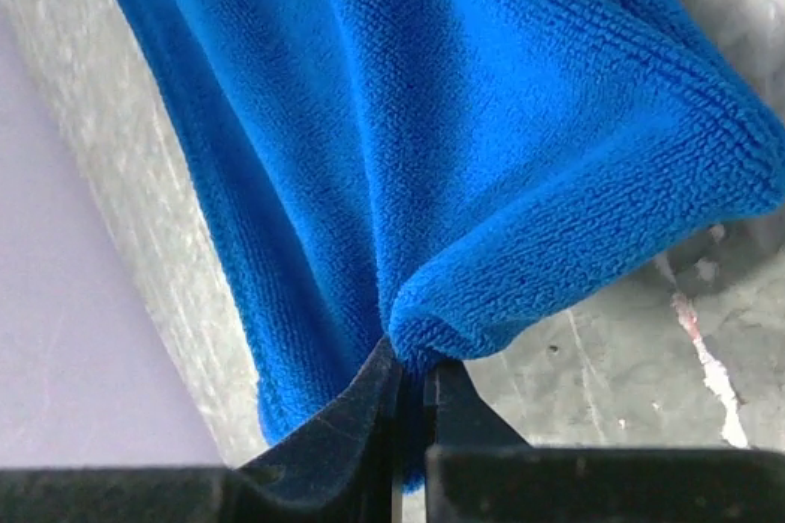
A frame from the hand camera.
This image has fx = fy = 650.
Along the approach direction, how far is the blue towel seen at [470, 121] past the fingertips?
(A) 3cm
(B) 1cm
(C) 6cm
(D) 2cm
(A) 3cm
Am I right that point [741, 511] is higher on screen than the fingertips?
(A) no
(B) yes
(A) no
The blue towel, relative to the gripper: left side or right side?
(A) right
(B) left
(A) right
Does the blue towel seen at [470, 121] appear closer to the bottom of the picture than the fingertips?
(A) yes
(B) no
(B) no
